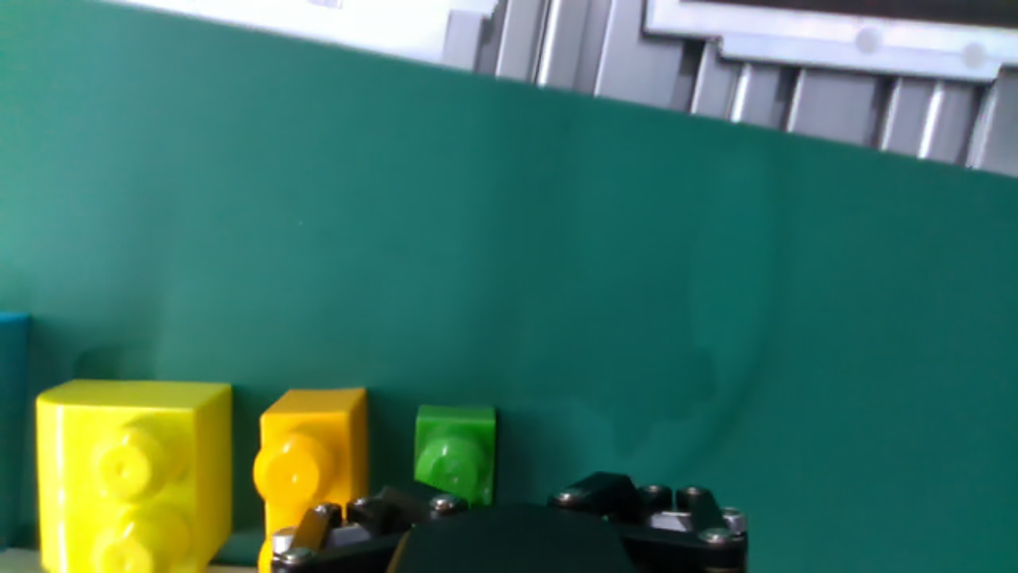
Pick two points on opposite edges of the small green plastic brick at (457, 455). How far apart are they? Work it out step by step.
Actual size ≈ 2.9 cm
Edge pixels: (416, 454), (494, 457)
Size in pixels = √((494 − 416)² + (457 − 454)²) = 78 px
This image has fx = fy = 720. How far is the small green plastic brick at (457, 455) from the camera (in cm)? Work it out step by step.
Distance = focal length × actual size / size in pixels = 720 × 2.9 / 78 = 26.8 cm
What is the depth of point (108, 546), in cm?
24.0
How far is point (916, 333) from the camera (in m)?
0.302
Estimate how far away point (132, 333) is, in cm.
29.0
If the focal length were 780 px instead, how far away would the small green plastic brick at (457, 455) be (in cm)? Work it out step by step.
Distance = focal length × actual size / size in pixels = 780 × 2.9 / 78 = 29.0 cm
